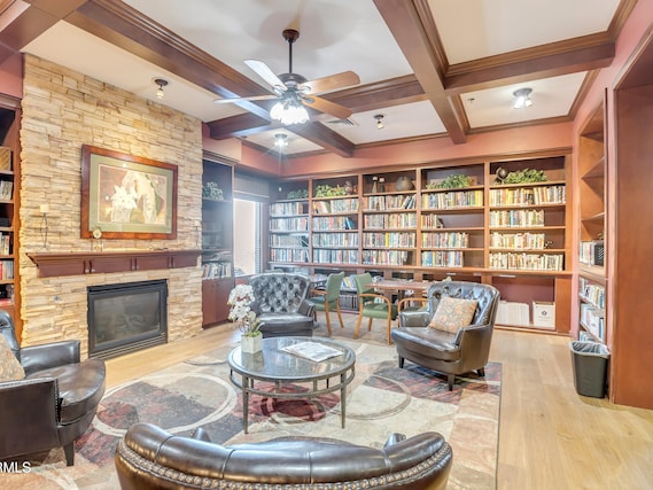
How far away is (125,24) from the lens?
2.60m

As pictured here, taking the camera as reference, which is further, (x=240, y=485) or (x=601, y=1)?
(x=601, y=1)

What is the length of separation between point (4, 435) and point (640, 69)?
4.68m

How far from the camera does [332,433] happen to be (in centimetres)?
242

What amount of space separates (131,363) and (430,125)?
4.94 metres

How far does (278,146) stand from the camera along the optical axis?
241 inches

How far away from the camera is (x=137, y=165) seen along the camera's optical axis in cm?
414

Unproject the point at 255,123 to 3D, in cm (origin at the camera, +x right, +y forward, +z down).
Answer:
(-93, 458, -158)

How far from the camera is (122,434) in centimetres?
235

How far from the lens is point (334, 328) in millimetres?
5291

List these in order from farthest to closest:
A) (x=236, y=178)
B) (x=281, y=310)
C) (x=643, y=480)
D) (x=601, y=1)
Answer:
(x=236, y=178) > (x=281, y=310) > (x=601, y=1) > (x=643, y=480)

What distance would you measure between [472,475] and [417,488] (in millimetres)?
1676

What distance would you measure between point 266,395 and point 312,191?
496 centimetres

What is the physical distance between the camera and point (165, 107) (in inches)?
174

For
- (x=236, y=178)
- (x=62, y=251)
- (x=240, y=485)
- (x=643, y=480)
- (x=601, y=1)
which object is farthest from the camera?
(x=236, y=178)

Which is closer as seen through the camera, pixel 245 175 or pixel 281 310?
pixel 281 310

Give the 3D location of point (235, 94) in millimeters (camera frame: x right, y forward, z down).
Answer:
(-933, 3615, -1541)

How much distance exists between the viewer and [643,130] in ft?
9.53

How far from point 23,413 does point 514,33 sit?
168 inches

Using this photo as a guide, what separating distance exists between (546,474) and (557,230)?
4.12m

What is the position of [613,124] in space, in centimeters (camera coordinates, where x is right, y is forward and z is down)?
(238, 303, -100)

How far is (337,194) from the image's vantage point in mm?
6651

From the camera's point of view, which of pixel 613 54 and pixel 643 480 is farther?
pixel 613 54
